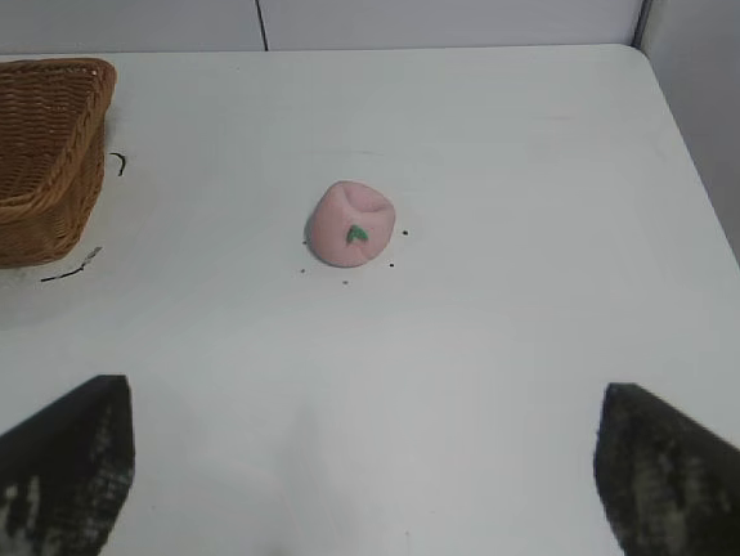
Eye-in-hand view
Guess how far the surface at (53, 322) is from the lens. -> ~17.9 inches
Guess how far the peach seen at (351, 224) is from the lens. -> ~18.1 inches
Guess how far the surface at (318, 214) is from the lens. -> ~19.0 inches
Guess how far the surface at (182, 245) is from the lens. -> ~19.8 inches
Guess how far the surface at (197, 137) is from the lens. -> ~23.5 inches
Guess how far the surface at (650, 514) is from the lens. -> ~4.1 inches
